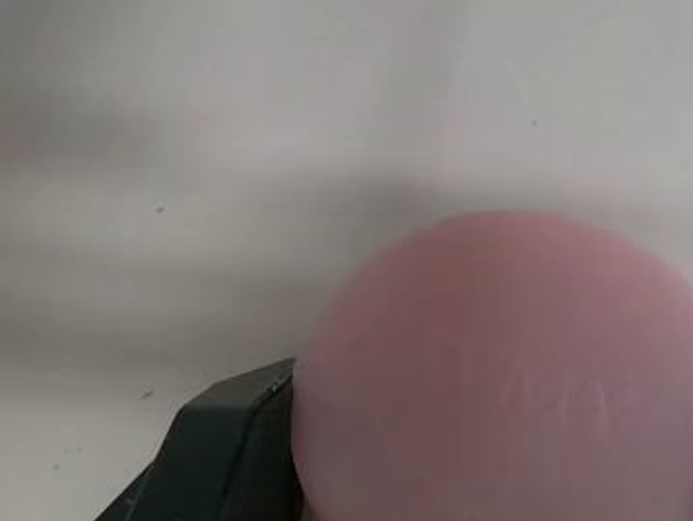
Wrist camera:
camera range to the spot at pixel (591, 368) (mm) = 78
measured depth of the makeup sponge at (519, 432) (mm) = 75
closer to viewer the spot at pixel (127, 208) vs the spot at pixel (183, 479) = spot at pixel (183, 479)
